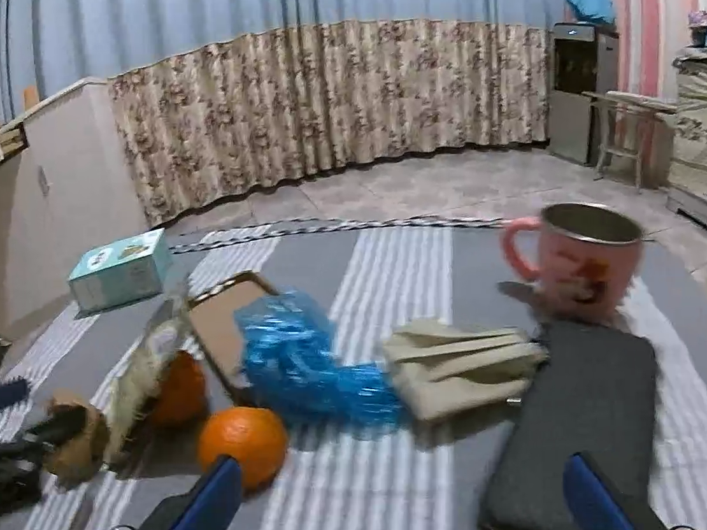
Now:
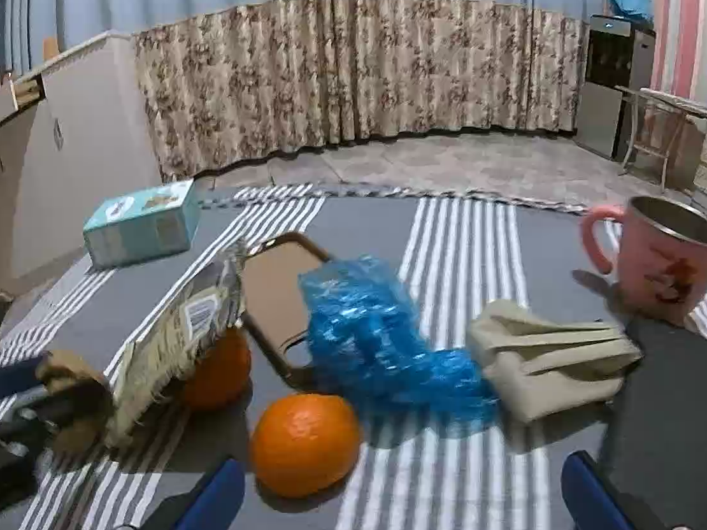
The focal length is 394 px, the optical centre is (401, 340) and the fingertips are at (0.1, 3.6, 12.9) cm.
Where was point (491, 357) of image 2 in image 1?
[397, 368]
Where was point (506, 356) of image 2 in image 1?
[409, 366]
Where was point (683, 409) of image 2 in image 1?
[590, 404]
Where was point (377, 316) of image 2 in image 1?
[293, 340]
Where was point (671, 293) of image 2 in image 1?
[587, 294]
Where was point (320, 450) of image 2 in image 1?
[249, 453]
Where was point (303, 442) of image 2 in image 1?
[234, 447]
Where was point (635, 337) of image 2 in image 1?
[544, 339]
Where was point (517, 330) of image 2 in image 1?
[425, 342]
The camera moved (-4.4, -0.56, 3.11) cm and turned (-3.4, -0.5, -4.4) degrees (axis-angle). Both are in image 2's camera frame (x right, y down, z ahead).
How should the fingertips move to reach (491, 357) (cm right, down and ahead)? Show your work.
Match in image 1: (397, 368)
Lens distortion: small
Without the rotation = (397, 368) rotated by (3.4, 0.5, 4.4) degrees = (399, 344)
Shift in x = 399 - 491 = -92 px
Pixels from centre = 399 - 401 = -2 px
Depth = (focal length * move right - pixels from centre * move ahead) / shift = (394 * (-4.4) - (-2) * 3.11) / (-92) = (-1733.6 - (-6.22)) / (-92) = -1727.38 / (-92) = 18.8 cm
Right of the camera = (x - centre x) * depth / focal length = (491 - 401) * 18.8 / 394 = 4.3 cm
Down from the camera = (y - centre y) * depth / focal length = (357 - 340) * 18.8 / 394 = 0.8 cm
Offset = (right, down, depth) - fingertips = (4.3, 0.8, 18.8) - (0.1, 3.6, 12.9) = (4.2, -2.8, 5.9) cm
Would closing now pinch that exact spot? no
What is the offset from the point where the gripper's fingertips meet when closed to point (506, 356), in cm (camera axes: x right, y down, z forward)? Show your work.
Match in image 1: (409, 366)
Lens distortion: small
Without the rotation = (409, 366) rotated by (3.4, 0.5, 4.4) degrees = (411, 343)
Shift in x = 411 - 506 = -95 px
Pixels from centre = 411 - 401 = 10 px
Depth = (focal length * move right - pixels from centre * move ahead) / shift = (394 * (-4.4) - 10 * 3.11) / (-95) = (-1733.6 - 31.1) / (-95) = -1764.7 / (-95) = 18.6 cm
Right of the camera ≈ 5.1 cm
Down from the camera ≈ 0.8 cm
Offset = (right, down, depth) - fingertips = (5.1, 0.8, 18.6) - (0.1, 3.6, 12.9) = (5.0, -2.8, 5.7) cm
Would closing now pinch that exact spot? no
